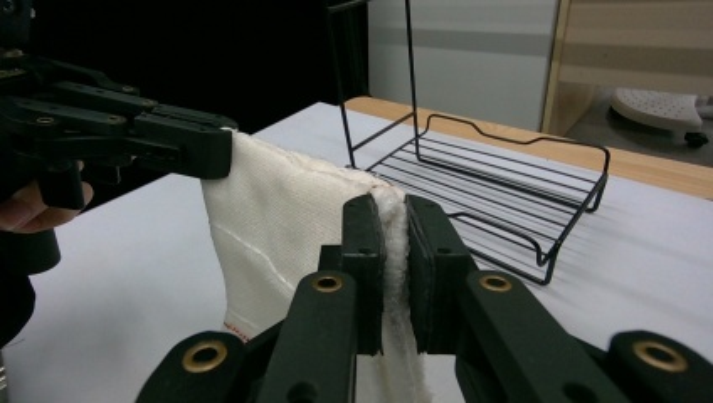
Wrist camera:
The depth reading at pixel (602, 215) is 0.327 m.
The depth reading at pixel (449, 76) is 1.573 m.
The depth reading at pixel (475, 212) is 0.357 m.
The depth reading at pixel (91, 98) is 0.169 m.
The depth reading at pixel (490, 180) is 0.396 m.
